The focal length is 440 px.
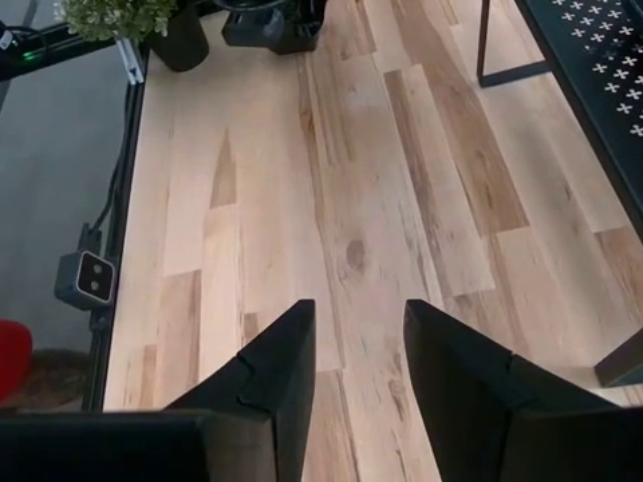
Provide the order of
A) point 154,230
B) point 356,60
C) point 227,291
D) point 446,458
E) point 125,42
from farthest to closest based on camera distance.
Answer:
point 125,42
point 356,60
point 154,230
point 227,291
point 446,458

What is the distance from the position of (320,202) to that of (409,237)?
9.7cm

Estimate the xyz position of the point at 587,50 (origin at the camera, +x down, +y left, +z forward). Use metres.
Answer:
(-0.114, -0.158, 0.255)

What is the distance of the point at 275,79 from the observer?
0.54m

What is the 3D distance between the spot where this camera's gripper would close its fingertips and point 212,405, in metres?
0.06

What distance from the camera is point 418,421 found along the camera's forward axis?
32.3cm

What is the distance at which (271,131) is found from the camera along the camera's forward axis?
50.1 centimetres

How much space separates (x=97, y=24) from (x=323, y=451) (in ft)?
1.58

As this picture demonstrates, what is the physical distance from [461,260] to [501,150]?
12.3 cm

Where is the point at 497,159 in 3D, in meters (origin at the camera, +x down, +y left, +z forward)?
(-0.077, -0.168, 0.411)

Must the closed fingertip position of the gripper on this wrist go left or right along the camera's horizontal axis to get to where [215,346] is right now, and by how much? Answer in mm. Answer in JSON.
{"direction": "left", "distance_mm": 107}

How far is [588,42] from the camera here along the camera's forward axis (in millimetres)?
256

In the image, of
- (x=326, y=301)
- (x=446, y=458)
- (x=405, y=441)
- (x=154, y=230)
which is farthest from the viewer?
(x=154, y=230)

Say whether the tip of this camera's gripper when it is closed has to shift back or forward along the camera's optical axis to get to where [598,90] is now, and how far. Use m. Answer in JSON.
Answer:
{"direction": "forward", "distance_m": 0.130}

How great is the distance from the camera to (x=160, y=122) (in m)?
0.56

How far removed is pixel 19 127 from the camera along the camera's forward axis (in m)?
2.14

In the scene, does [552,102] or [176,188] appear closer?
[552,102]

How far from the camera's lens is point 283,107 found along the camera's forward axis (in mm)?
514

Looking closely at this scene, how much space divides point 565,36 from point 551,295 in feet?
0.62

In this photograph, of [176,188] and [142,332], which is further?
[176,188]

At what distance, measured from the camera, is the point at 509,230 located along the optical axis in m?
0.38

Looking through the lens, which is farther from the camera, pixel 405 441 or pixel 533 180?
pixel 533 180

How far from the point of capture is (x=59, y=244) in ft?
5.56

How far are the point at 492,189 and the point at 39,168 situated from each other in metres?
2.12

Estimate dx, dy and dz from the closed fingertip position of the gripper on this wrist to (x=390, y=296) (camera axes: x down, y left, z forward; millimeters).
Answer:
(29, -48, 265)

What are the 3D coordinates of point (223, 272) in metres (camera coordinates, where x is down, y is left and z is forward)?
(0.031, 0.096, 0.428)

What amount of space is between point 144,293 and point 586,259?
1.330 feet
